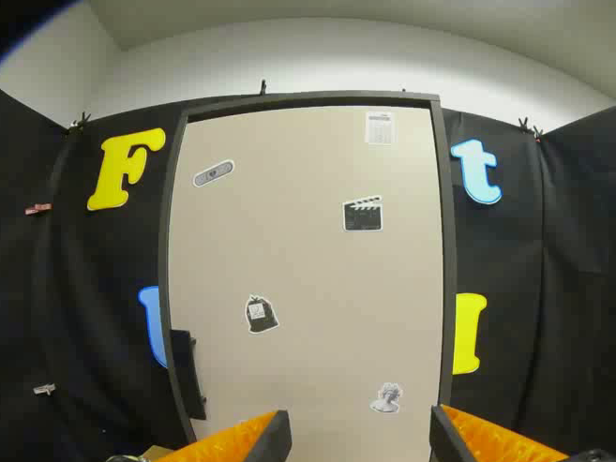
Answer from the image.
Q: Range to the dark handle @ <187, 373>? No need to be exact.
A: 37 cm
Q: Nearer to camera: pixel <360, 222>, or pixel <241, 86>?
A: Pixel <360, 222>
Q: Is the shoe cabinet @ <307, 306> farther from the camera than pixel <413, 72>, or is it the other way around?
A: Pixel <413, 72>
Q: What is the true 3D distance from the dark handle @ <187, 373> to the shoe cabinet @ <307, 306>? No need to be exact.
A: 22 cm
Q: What depth would a depth sensor at the camera report for the clapperboard sticker @ <362, 214>? No need to be exact.
A: 38 cm
Q: Along the camera's viewing axis, how much farther is pixel <602, 282> than pixel <249, 181>? No need to be exact.
A: 18 cm
Q: Depth comparison between pixel <165, 417> and pixel <289, 361>: which is farther?
A: Pixel <165, 417>
